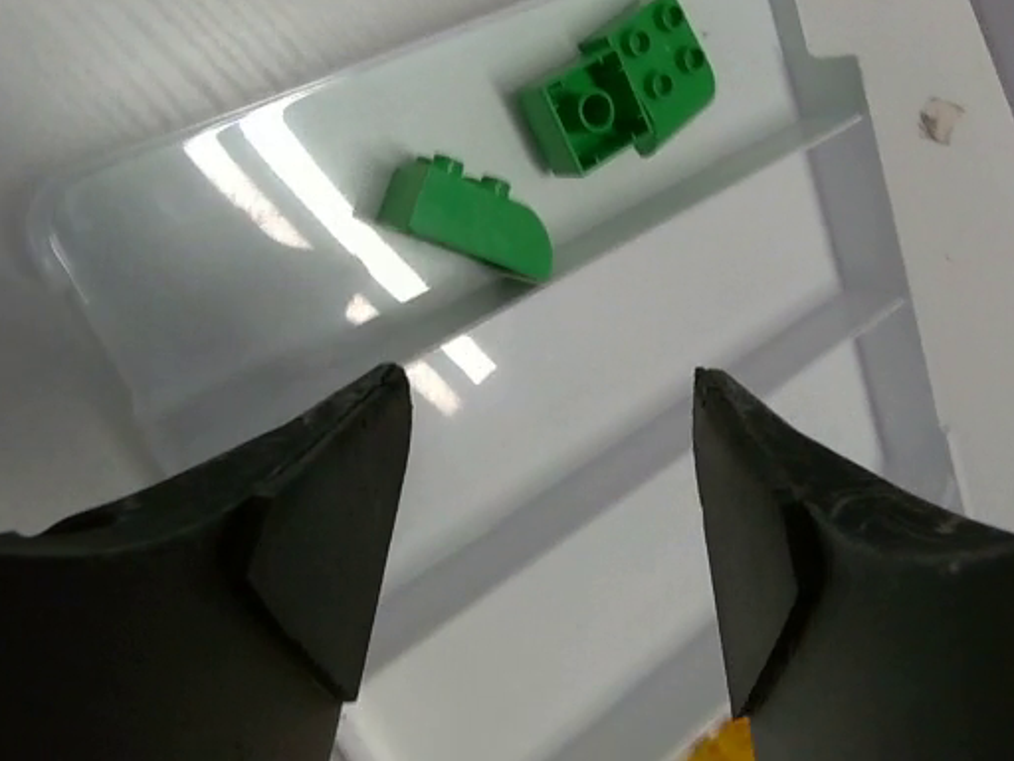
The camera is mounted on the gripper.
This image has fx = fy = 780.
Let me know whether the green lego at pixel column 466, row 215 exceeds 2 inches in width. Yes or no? No.
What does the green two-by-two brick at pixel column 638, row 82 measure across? 1.7 inches.
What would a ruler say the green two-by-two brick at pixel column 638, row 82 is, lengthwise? 2.6 inches.
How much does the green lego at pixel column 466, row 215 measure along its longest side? 2.0 inches.
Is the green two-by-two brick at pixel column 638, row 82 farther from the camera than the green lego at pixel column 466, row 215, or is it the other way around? The green two-by-two brick.
